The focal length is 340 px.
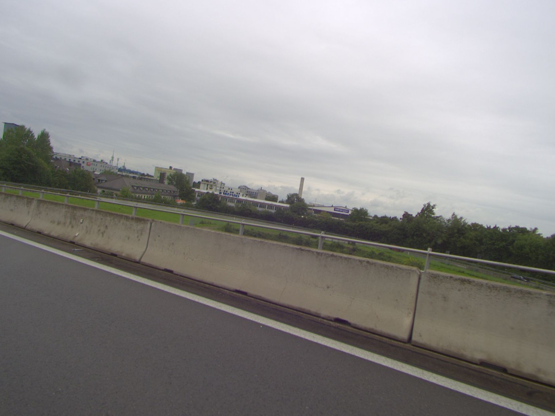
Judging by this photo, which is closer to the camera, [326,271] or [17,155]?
[326,271]

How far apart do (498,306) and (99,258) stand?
8286 millimetres

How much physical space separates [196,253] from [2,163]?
3612 inches

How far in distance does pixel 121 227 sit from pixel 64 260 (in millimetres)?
1527

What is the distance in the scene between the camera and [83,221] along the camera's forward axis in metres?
9.59

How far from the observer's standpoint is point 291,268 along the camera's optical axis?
5.99 meters

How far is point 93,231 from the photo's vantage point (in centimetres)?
935

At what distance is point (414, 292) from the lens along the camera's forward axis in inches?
191

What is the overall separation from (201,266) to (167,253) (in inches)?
44.8

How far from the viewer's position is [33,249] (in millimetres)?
8311

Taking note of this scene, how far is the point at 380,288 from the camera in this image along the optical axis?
16.9 feet

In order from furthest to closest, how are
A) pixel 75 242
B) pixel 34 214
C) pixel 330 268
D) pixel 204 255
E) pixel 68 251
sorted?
pixel 34 214
pixel 75 242
pixel 68 251
pixel 204 255
pixel 330 268

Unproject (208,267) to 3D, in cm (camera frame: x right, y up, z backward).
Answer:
(-140, -116, -694)

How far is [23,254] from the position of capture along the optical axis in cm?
751

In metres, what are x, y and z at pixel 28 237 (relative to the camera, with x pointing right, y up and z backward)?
(-7.11, -0.83, -9.92)

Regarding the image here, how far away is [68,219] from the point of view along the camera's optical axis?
10.2 metres

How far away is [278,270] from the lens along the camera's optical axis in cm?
610

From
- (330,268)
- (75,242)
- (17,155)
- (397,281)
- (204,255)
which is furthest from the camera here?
(17,155)

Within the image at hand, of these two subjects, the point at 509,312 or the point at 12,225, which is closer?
the point at 509,312

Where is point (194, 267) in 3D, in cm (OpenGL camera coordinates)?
(-172, -119, -712)

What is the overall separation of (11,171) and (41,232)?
84.6m

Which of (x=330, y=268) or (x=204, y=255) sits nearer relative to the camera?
(x=330, y=268)

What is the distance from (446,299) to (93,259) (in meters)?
7.65
